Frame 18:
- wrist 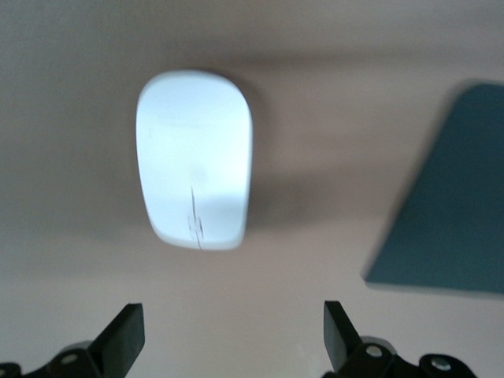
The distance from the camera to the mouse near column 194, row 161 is 17.0cm.
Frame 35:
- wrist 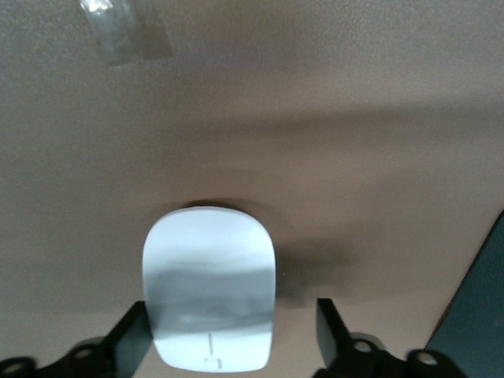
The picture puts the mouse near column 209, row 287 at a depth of 13.5cm.
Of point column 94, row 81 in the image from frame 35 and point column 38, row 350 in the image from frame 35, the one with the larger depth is point column 38, row 350 in the image from frame 35.
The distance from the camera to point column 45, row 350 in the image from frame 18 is 32.3cm.
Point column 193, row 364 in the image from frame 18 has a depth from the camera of 33.5cm.
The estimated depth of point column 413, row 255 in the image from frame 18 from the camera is 22.6cm.
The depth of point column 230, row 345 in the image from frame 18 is 30.8cm.
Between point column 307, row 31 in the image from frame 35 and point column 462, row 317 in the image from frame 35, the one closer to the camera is point column 307, row 31 in the image from frame 35.
